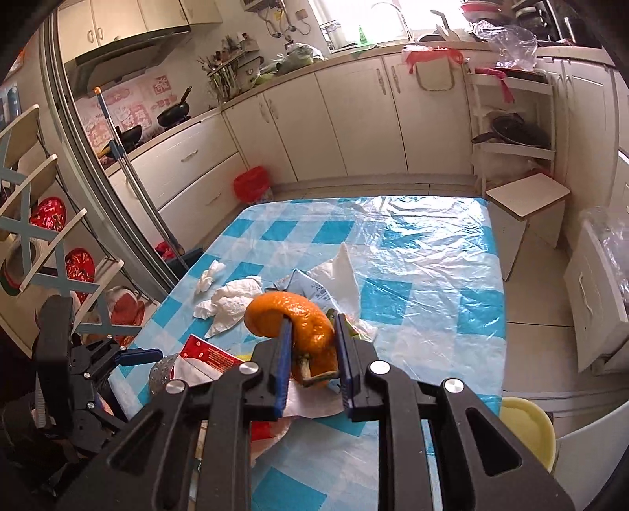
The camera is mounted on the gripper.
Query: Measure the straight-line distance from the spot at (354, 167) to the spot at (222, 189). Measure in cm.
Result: 86.5 cm
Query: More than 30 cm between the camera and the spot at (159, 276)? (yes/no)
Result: yes
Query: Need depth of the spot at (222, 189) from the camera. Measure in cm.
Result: 147.6 cm
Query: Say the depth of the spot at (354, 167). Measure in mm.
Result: 1316 mm
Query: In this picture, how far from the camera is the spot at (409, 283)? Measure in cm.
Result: 25.4 cm
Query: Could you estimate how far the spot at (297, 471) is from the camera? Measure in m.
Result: 0.141 m
